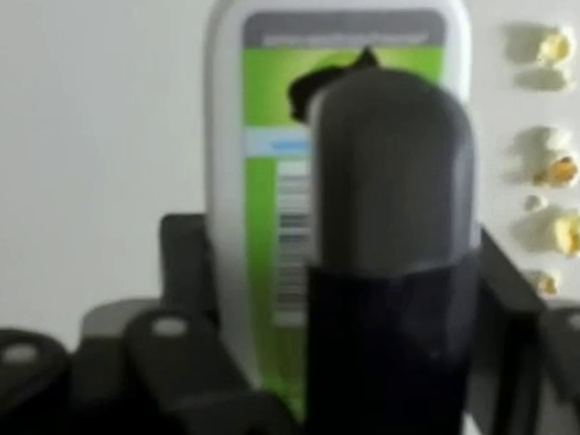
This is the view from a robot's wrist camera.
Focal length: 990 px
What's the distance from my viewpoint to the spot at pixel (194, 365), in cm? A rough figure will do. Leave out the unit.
12

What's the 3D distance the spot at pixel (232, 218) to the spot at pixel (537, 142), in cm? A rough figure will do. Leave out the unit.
12

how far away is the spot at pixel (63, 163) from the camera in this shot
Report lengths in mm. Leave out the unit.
244

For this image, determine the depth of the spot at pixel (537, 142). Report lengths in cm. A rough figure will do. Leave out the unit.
25

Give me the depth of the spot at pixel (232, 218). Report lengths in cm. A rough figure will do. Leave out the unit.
15

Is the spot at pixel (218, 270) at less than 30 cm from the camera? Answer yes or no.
yes

